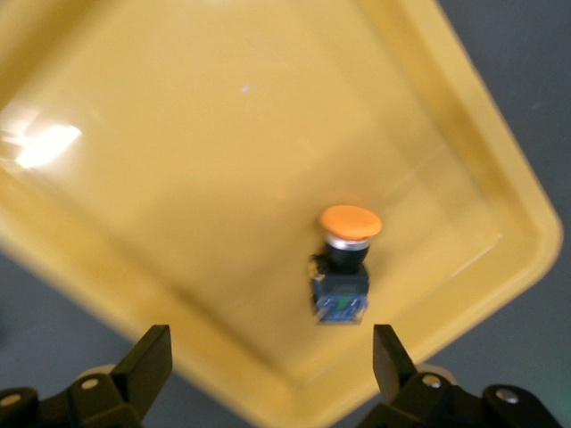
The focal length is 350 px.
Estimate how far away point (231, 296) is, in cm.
25.9
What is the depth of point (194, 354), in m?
0.243
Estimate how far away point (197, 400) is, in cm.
29.6
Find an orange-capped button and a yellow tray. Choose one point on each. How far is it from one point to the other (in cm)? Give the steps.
Orange-capped button: at (348, 222), depth ≈ 22.0 cm
Yellow tray: at (230, 119), depth ≈ 21.3 cm
Gap in the image plane ≈ 9.7 cm
Depth gap = 22.0 − 21.3 = 0.7 cm
Total distance = √(gap in the image plane² + depth gap²) = √(9.7² + 0.7²) = 9.7 cm
